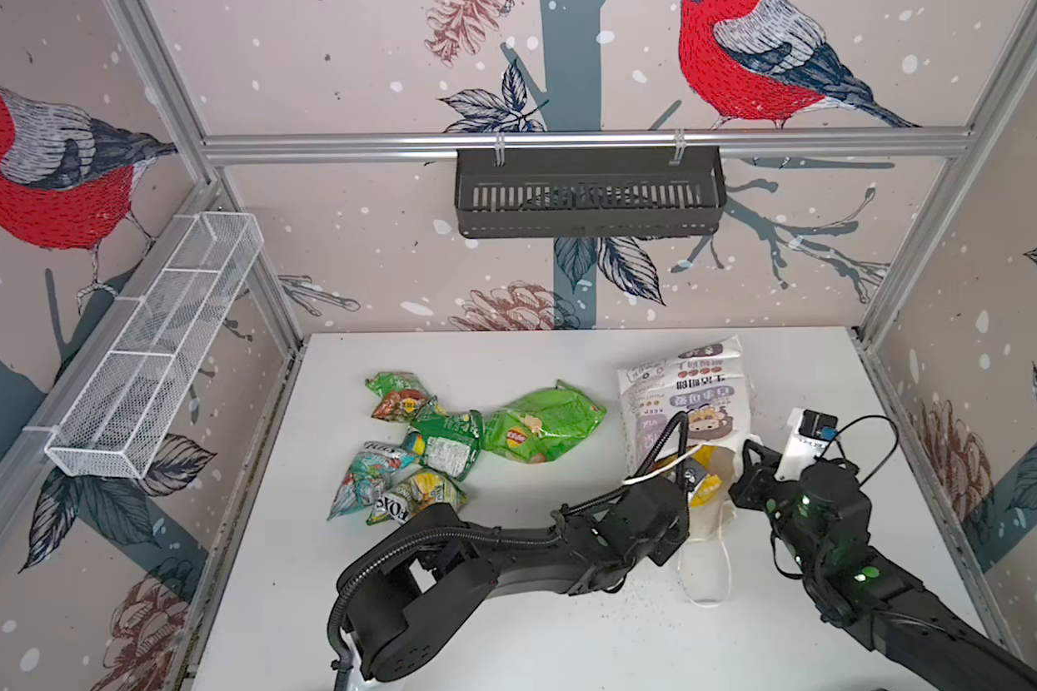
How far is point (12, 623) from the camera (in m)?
0.636
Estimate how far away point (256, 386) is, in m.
1.165
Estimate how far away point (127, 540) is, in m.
0.804
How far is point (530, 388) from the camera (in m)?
1.139
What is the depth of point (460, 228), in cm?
92.1
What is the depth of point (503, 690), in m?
0.815
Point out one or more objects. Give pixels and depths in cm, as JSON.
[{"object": "green red snack pack", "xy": [401, 395], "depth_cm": 105.6}, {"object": "colourful candy snack bag", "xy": [365, 478], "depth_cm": 94.9}, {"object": "aluminium frame crossbar", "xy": [821, 142], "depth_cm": 94.8}, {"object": "white wire mesh basket", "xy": [109, 432], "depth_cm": 70.0}]
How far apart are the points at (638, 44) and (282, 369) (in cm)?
89.3
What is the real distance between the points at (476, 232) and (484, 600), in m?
0.596
